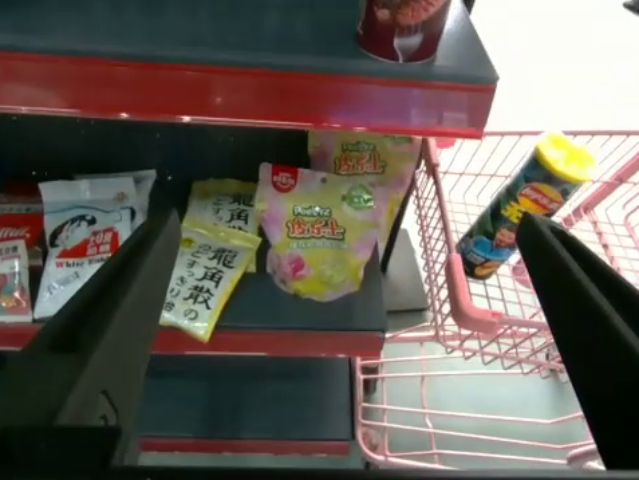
estimated depth of the surface at (142,243) (millimetres): 97
the surface at (531,457) vs the surface at (288,81) farther: surface at (531,457)
camera depth of the surface at (373,157) (millimetres): 671
